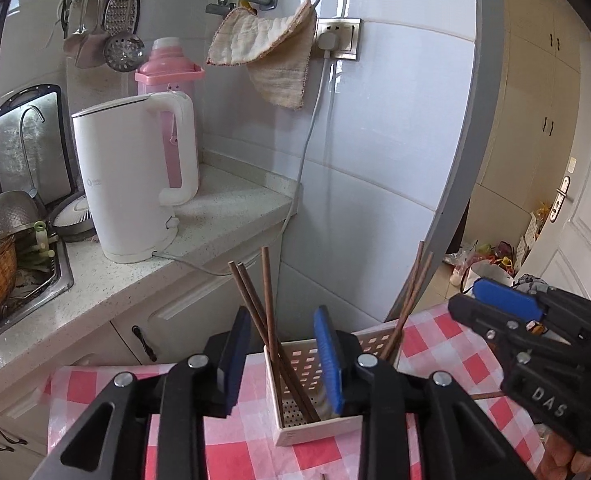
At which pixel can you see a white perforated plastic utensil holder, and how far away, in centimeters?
[317, 427], 16.5 centimeters

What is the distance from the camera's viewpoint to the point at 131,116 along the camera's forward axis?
0.245 m

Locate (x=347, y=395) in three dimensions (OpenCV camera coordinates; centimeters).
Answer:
(1.7, 4.8, 6.7)

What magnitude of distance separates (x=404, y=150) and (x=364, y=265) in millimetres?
257

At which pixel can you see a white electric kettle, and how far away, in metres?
(133, 179), 0.289 metres

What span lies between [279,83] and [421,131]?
0.263m

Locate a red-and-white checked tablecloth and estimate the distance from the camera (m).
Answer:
(243, 466), 0.209 m

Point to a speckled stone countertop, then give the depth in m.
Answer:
(210, 220), 0.463 m

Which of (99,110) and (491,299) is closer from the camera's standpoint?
(491,299)

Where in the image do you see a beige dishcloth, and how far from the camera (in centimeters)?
(272,65), 37.8 centimeters

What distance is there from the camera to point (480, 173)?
1.604 meters

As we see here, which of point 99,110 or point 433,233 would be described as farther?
point 433,233

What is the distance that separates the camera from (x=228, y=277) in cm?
53.8

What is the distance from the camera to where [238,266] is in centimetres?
18.8

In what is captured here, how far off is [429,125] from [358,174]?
0.544 feet

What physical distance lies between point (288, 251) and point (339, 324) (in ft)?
0.796

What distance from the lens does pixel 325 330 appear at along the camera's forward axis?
101 mm

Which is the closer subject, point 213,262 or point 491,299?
point 491,299

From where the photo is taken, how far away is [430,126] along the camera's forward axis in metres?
0.330

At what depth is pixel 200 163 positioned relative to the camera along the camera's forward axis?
725mm

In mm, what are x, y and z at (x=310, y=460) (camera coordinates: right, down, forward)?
(23, 273, 225)

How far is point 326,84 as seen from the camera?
15.99 inches

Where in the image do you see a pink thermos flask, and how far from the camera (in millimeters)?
[168,81], 336 millimeters
